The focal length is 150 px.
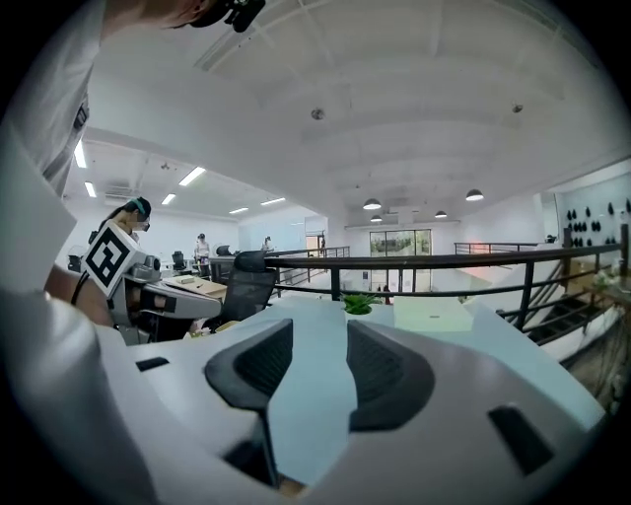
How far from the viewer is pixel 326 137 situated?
301.9 cm

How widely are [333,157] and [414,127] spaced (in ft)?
7.181

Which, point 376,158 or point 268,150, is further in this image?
point 376,158

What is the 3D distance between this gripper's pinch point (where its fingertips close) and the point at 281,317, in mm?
658

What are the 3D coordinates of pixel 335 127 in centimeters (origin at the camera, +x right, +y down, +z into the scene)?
(34.3, -267.6, 270.5)

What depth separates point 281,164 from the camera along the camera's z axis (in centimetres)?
279.3

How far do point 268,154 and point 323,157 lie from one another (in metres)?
1.902

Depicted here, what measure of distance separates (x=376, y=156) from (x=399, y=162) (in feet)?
2.597

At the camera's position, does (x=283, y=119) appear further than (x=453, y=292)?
Yes

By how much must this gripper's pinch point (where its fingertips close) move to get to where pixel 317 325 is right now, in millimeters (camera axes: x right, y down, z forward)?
(-2, 271, 488)

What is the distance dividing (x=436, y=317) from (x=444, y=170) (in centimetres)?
552.3

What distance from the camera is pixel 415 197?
5.640 m

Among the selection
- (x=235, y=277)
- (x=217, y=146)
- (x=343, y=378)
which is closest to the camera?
(x=343, y=378)

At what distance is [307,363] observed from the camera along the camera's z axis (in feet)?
1.234

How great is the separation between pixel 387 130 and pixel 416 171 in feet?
6.830

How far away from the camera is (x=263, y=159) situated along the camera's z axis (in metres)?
2.364

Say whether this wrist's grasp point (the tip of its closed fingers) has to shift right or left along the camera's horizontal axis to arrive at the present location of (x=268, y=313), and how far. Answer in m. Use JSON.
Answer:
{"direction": "left", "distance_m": 0.260}

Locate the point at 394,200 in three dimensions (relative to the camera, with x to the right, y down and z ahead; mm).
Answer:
(3341, -2206, 6062)

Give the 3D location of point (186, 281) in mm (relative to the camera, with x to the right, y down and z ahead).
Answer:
(-1447, 343, 1281)

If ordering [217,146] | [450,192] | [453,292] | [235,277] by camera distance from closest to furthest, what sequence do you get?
[453,292]
[235,277]
[217,146]
[450,192]

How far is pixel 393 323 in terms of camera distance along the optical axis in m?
0.557

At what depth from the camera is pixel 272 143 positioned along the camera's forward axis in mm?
2426

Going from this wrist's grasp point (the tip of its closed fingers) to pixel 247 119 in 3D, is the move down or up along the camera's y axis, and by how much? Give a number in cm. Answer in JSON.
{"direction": "up", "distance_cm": 214.7}

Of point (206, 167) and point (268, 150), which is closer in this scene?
point (206, 167)

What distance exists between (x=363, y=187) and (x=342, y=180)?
1.004 meters

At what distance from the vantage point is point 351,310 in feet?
1.683

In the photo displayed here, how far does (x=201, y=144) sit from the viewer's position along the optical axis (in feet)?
4.405
